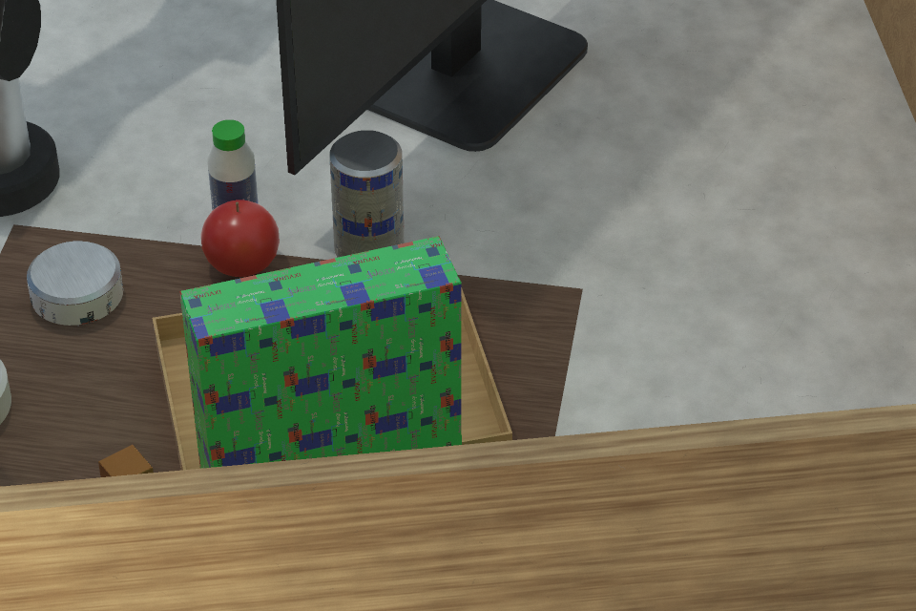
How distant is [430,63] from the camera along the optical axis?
7.714 ft

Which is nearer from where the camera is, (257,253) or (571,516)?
(571,516)

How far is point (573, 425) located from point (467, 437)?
95mm

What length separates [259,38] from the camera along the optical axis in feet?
7.87

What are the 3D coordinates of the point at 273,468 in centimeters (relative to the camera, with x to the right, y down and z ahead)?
(-10.8, 9.5, 134.4)

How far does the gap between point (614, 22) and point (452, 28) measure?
0.737ft

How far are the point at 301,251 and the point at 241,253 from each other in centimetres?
8.5

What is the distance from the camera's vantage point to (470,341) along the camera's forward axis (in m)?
2.06

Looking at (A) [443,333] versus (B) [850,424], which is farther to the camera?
(A) [443,333]

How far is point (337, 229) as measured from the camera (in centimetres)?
211.7

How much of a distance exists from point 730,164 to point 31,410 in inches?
28.45

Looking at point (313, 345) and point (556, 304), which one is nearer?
point (313, 345)

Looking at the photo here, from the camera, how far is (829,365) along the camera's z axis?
204.7 cm

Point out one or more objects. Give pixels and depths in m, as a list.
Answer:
- bottle [231, 165]: 2.119 m

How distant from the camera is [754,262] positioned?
2146 mm

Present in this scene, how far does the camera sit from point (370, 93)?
217.9 centimetres

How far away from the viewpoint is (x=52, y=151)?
221.3 cm

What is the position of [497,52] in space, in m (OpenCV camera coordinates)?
(0.041, -0.260, 2.364)
